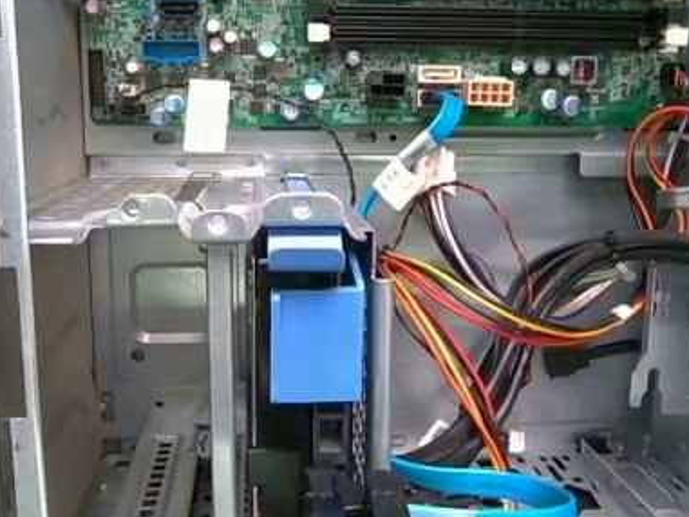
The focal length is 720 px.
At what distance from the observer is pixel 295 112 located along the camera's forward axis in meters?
0.28

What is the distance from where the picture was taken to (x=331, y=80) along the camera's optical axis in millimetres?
284

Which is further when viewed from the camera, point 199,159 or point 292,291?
point 199,159

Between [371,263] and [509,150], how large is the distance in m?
0.16

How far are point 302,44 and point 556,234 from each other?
139 mm

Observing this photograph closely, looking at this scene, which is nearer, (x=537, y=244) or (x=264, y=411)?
(x=264, y=411)

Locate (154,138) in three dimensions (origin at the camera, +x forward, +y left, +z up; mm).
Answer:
(286, 77, 49)

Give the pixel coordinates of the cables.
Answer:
(500,324)

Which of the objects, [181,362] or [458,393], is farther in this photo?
[181,362]

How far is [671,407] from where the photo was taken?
0.936ft

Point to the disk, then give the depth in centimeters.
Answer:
[315, 346], 16.0 centimeters

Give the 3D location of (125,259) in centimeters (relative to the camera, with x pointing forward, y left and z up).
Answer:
(30.4, 9.4, 0.0)

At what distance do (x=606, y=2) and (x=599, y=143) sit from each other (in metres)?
0.06

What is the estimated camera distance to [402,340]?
1.069ft

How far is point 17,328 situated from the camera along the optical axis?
142 millimetres

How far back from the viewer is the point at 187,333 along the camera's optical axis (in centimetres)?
31.5

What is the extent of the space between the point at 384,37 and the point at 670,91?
0.12 m

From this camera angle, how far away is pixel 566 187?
31.7 cm

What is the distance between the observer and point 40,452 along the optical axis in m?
0.15
